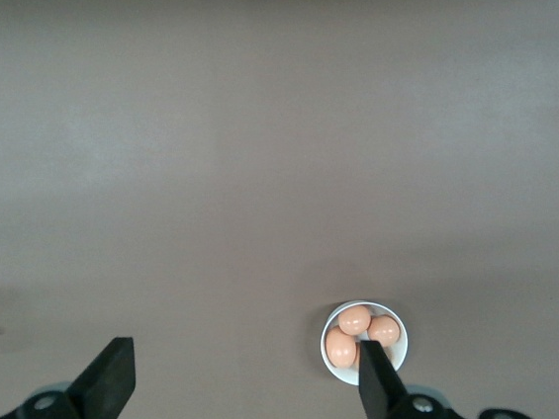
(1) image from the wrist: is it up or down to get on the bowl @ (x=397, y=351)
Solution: The answer is down.
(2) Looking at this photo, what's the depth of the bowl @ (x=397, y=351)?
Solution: Roughly 20.8 in.
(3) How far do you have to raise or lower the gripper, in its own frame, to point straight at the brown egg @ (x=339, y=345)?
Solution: Move 6.6 in down.
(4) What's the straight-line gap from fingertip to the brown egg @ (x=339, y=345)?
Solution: It measures 15.4 in.
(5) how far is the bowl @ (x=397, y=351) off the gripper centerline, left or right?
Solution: I'd say 7.2 in to the right.
